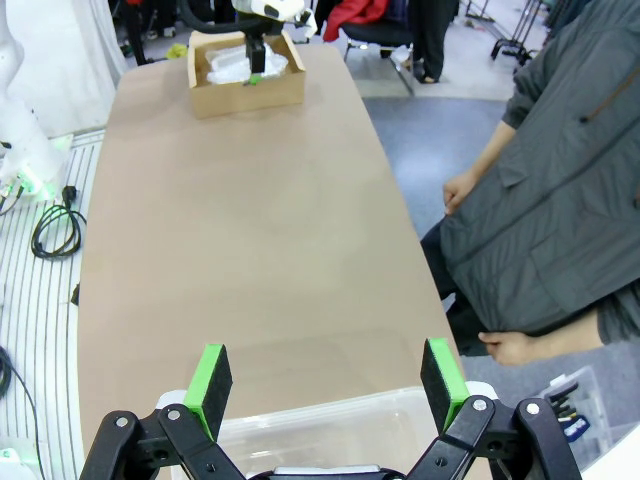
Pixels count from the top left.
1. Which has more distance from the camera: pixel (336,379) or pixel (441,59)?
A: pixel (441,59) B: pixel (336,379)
A
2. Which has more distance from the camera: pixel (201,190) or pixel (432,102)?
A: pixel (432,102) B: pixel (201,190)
A
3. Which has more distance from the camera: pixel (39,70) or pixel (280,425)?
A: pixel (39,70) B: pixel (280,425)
A
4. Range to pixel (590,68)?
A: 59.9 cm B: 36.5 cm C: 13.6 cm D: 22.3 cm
B
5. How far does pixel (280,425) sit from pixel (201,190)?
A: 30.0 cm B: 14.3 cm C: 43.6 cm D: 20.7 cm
C
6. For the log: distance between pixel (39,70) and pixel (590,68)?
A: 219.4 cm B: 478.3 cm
A
